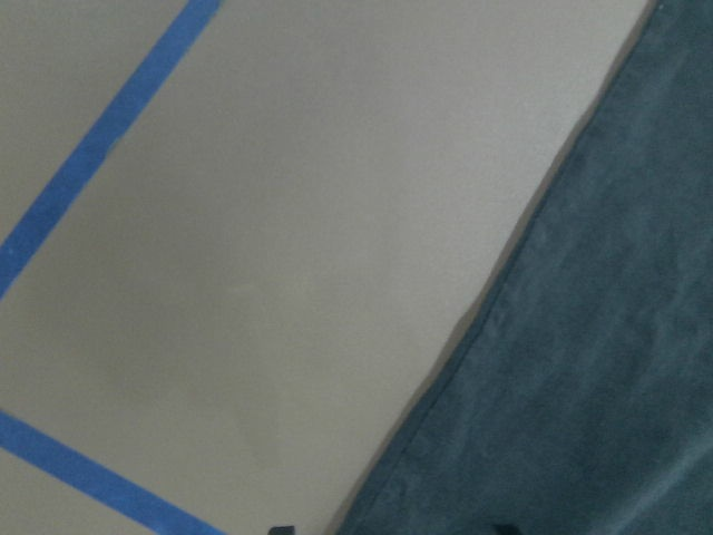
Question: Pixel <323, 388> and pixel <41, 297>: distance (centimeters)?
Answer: I'd say 9.8 centimeters.

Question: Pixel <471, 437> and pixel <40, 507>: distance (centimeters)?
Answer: I'd say 14.5 centimeters.

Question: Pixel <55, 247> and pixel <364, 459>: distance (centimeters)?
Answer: I'd say 12.7 centimeters.

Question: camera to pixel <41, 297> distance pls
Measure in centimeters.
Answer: Around 16.8 centimeters.

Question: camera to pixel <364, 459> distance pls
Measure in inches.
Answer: Estimated at 7.2 inches.

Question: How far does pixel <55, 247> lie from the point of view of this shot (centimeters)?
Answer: Maybe 17.0 centimeters.

